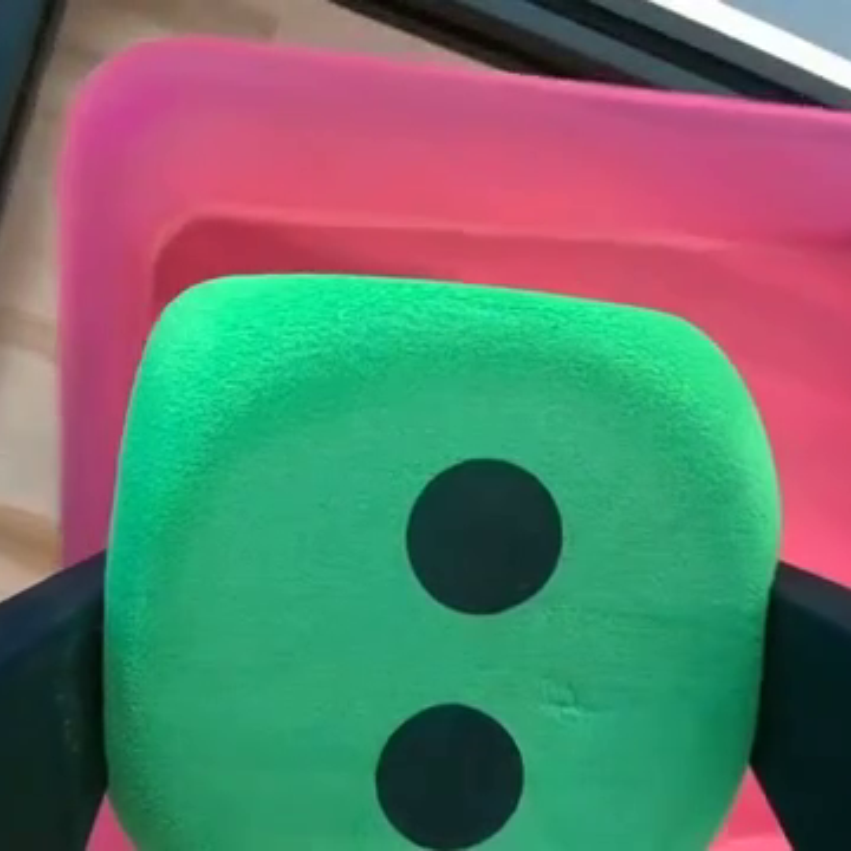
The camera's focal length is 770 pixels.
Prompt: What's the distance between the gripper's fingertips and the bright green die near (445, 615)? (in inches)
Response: Approximately 1.0 inches.

